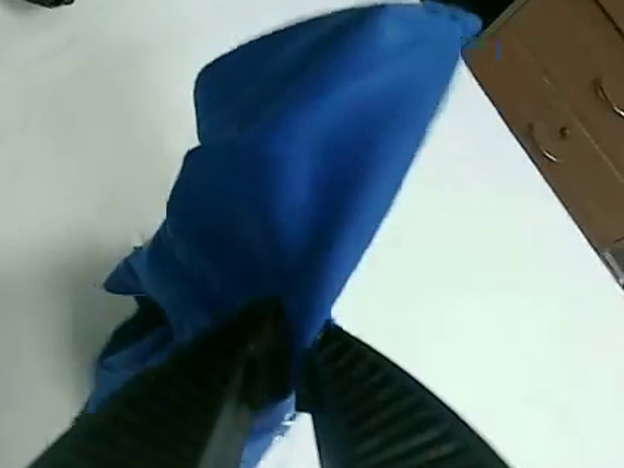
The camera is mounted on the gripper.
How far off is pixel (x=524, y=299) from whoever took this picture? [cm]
46.0
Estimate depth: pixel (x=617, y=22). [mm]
1278
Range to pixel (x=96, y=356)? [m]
0.343
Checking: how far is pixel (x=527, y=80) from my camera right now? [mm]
1489
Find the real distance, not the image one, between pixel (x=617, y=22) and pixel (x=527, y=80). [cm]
24.4
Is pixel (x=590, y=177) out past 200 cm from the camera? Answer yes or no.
No
